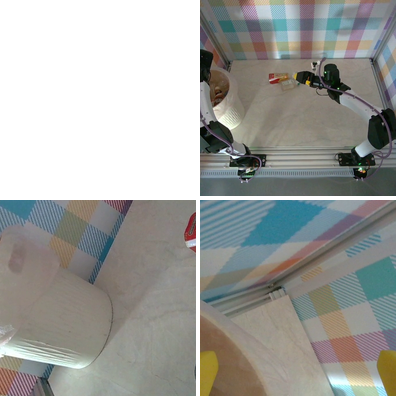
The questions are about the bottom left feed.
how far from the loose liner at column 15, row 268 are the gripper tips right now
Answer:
My estimate: 35.6 cm.
